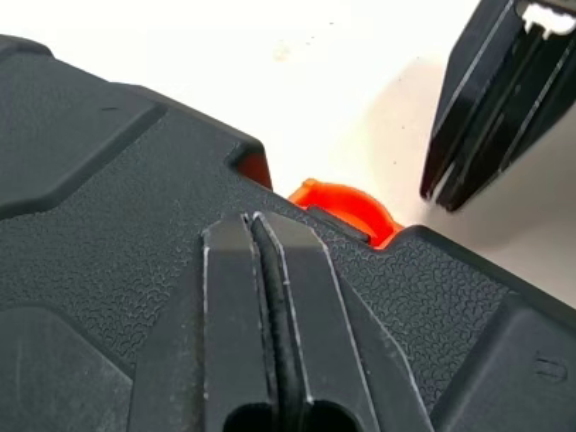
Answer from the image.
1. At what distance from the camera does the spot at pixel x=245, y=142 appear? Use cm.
Somewhere near 15.1 cm.
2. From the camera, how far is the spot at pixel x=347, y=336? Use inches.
Estimated at 2.5 in.
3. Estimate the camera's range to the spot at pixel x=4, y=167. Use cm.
Somewhere near 13.9 cm.
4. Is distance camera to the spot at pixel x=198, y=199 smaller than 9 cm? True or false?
false
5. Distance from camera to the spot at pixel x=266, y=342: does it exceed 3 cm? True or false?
true
